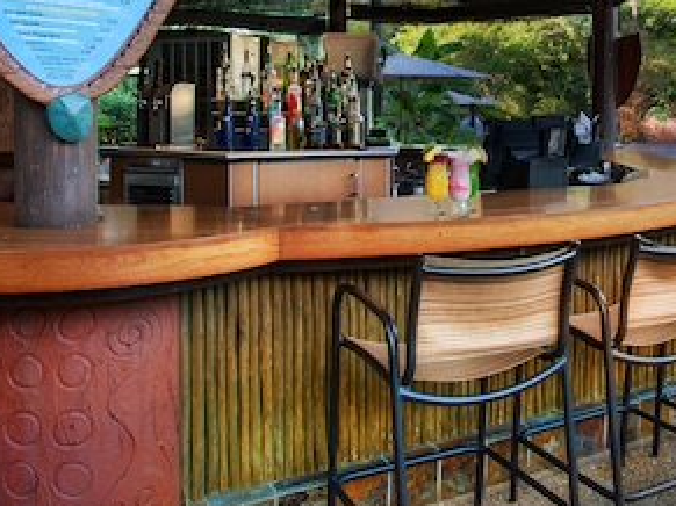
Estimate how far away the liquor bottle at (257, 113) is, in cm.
428.1
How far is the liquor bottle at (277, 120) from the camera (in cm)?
438.3
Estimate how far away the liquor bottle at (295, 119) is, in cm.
455.9
